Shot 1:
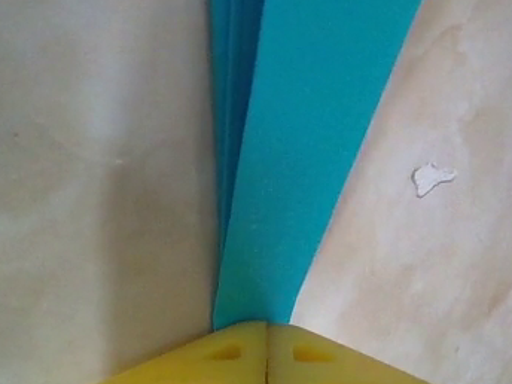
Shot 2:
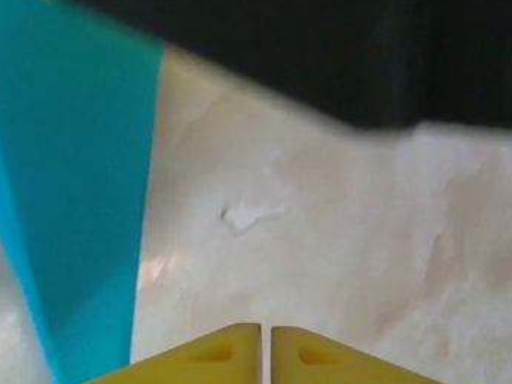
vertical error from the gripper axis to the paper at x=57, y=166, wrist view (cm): up: 2
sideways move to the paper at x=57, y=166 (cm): left: 4
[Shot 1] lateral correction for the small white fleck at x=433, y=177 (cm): right: 3
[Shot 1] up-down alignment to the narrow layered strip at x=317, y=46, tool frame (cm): up: 5
